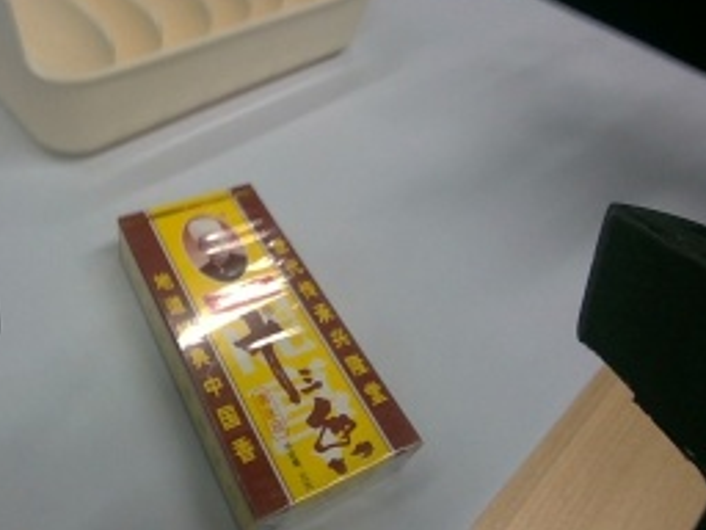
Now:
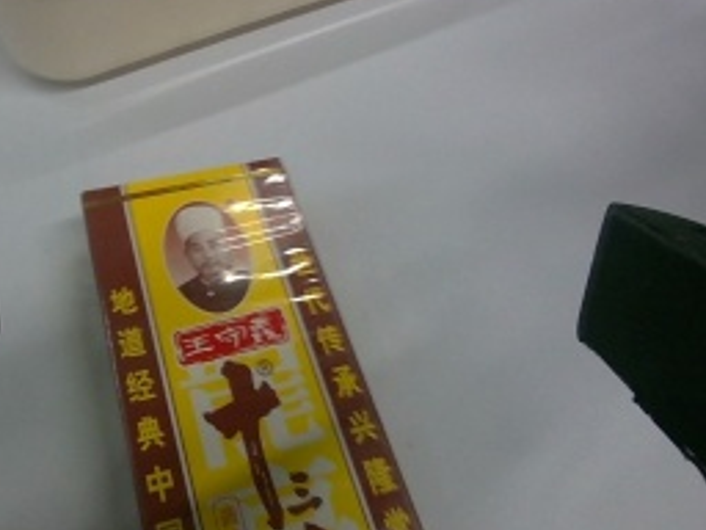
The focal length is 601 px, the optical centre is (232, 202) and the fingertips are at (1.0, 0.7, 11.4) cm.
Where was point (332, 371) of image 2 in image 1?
[313, 308]
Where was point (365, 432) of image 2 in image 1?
[342, 341]
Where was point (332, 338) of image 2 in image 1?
[308, 288]
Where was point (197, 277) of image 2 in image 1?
[210, 261]
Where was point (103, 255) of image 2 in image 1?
[142, 255]
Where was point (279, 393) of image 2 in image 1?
[281, 324]
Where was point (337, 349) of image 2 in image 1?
[313, 294]
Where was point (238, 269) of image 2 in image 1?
[237, 254]
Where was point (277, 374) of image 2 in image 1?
[277, 313]
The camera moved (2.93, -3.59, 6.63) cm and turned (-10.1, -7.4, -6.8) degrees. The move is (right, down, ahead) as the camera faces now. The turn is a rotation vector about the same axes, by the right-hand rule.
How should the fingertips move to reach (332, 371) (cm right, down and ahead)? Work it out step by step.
Same point in image 1: (313, 308)
Lens distortion: small
With the camera's turn undone = (313, 308) rotated by (10.1, 7.4, 6.8) degrees = (385, 216)
Shift in y = 216 - 371 = -155 px
Pixels from centre = 216 - 202 = 14 px
Depth = (focal length · move down - pixels from centre · move ahead) / shift = (601 · (-3.59) - 14 · 6.63) / (-155) = (-2157.59 - 92.82) / (-155) = -2250.41 / (-155) = 14.5 cm
Right of the camera = (x - centre x) · depth / focal length = (332 - 232) · 14.5 / 601 = 2.4 cm
Down from the camera = (y - centre y) · depth / focal length = (371 - 202) · 14.5 / 601 = 4.1 cm
Offset = (right, down, depth) - fingertips = (2.4, 4.1, 14.5) - (1.0, 0.7, 11.4) = (1.4, 3.4, 3.1) cm
Between the fingers? no
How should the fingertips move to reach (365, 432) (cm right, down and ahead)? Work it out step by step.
Same point in image 1: (342, 341)
Lens distortion: small
With the camera's turn undone = (342, 341) rotated by (10.1, 7.4, 6.8) degrees = (409, 252)
Shift in y = 252 - 432 = -180 px
Pixels from centre = 252 - 202 = 50 px
Depth = (focal length · move down - pixels from centre · move ahead) / shift = (601 · (-3.59) - 50 · 6.63) / (-180) = (-2157.59 - 331.5) / (-180) = -2489.09 / (-180) = 13.8 cm
Right of the camera = (x - centre x) · depth / focal length = (365 - 232) · 13.8 / 601 = 3.1 cm
Down from the camera = (y - centre y) · depth / focal length = (432 - 202) · 13.8 / 601 = 5.3 cm
Offset = (right, down, depth) - fingertips = (3.1, 5.3, 13.8) - (1.0, 0.7, 11.4) = (2.1, 4.6, 2.4) cm
Between the fingers? no
